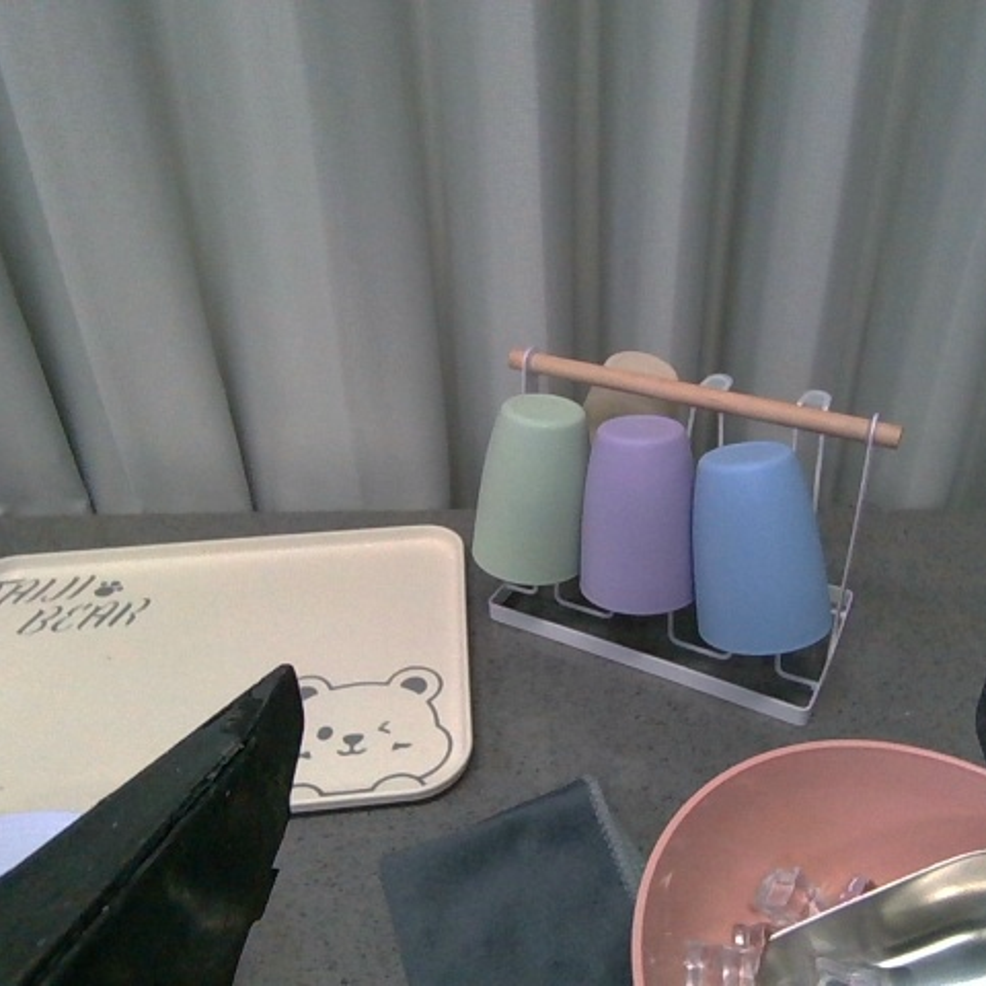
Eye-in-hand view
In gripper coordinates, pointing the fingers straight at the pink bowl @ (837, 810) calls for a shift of 4.4 in to the right and 8.8 in down.
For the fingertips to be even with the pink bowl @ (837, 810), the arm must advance 6.4 in.
